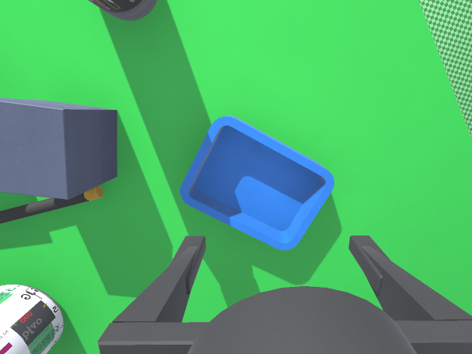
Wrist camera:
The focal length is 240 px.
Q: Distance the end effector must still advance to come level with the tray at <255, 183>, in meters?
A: about 0.081 metres
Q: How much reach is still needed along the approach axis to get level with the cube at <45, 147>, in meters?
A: about 0.030 metres
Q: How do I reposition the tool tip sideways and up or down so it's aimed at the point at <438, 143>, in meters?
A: right by 0.137 metres; up by 0.036 metres
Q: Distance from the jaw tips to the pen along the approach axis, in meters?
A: about 0.071 metres
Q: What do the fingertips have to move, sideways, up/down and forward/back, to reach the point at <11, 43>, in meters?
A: left by 0.185 metres; up by 0.109 metres; forward by 0.084 metres
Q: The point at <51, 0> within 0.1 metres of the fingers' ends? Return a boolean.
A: false
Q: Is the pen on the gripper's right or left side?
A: left
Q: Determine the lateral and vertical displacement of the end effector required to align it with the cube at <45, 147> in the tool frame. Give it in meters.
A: left by 0.130 metres; up by 0.042 metres
